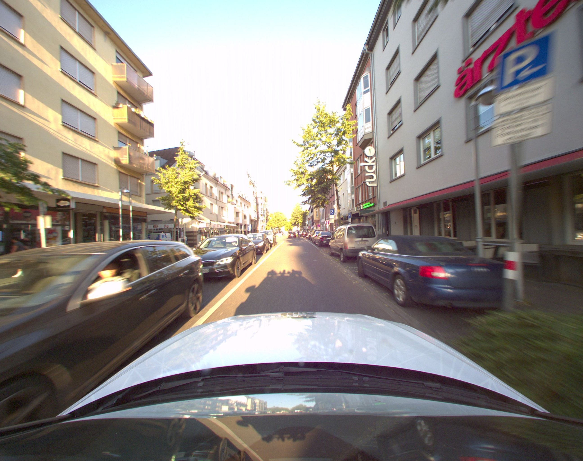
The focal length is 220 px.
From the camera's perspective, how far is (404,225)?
1335 centimetres

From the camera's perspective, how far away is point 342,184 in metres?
29.9

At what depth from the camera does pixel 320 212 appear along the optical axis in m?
57.0

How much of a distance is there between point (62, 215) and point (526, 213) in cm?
2076

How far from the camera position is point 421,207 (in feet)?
36.6

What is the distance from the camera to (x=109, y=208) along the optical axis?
50.6 ft

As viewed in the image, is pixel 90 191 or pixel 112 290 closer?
pixel 112 290

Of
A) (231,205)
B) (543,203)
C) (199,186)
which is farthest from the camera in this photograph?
(231,205)

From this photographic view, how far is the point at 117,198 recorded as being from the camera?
53.2 feet

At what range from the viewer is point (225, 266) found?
6.67m

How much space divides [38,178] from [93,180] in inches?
351

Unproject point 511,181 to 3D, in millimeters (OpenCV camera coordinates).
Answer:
(4356, -958, 4397)

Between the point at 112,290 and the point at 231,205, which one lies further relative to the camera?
the point at 231,205

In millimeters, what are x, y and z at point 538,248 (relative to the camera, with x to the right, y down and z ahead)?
(6637, 516, 5967)

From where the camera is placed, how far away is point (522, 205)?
6.35m

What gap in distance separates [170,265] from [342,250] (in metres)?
8.20

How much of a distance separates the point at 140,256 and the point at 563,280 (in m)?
9.02

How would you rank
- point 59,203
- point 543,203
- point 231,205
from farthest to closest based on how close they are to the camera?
point 231,205
point 59,203
point 543,203

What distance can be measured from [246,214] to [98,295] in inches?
2251

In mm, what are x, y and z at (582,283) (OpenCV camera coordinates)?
(6620, 1230, 5029)

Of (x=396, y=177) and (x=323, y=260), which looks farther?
(x=396, y=177)

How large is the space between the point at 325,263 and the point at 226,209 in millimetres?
35988

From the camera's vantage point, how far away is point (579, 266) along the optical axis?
15.8 ft
